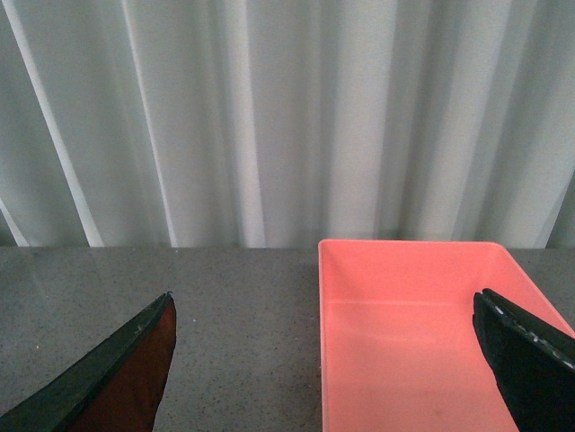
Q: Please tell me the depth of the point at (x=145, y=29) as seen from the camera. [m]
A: 0.486m
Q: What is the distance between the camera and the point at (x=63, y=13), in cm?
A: 49.5cm
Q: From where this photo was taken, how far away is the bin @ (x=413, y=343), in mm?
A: 460mm
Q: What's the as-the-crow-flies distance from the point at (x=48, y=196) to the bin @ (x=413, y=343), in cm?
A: 67.1cm
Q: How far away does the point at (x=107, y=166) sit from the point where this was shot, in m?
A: 0.617m
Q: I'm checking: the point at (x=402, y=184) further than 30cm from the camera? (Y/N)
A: Y
